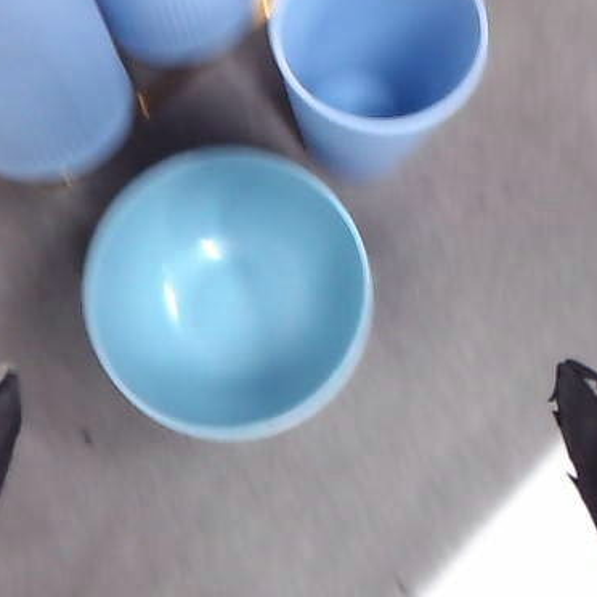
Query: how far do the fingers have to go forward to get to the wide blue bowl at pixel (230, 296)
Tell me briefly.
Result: 21.6 cm ahead.
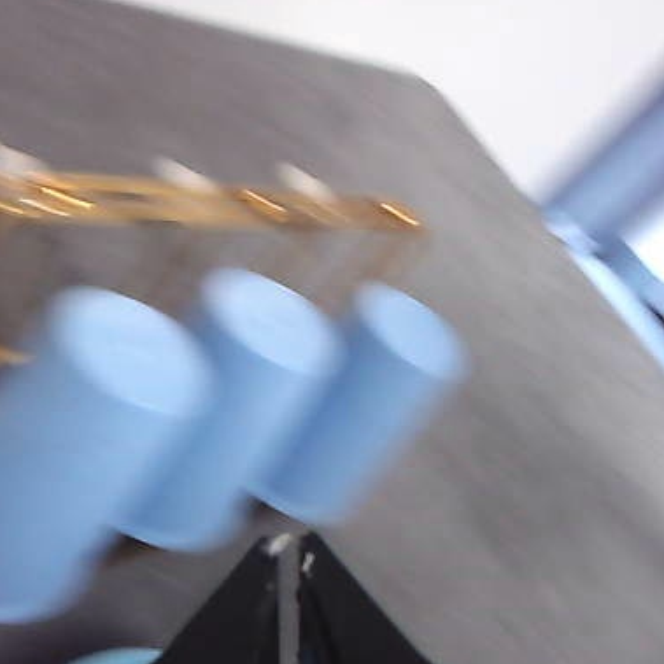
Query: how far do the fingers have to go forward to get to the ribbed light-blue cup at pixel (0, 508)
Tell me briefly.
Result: 13.3 cm ahead.
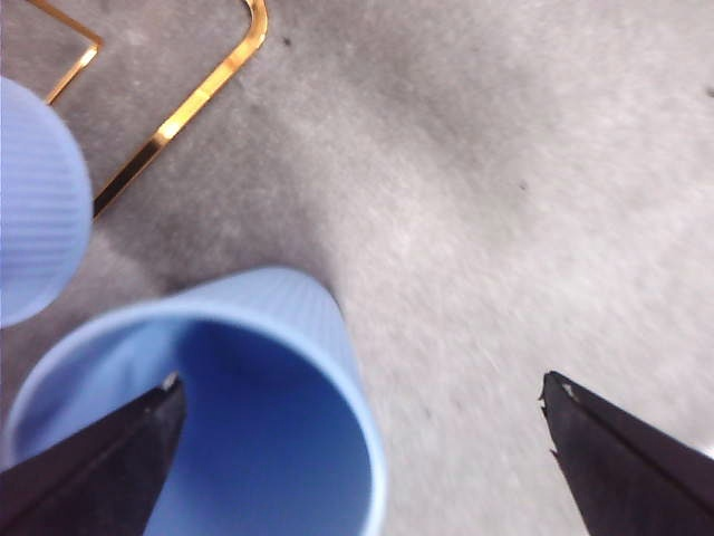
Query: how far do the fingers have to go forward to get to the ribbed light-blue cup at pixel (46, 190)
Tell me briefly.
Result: 4.2 cm ahead.
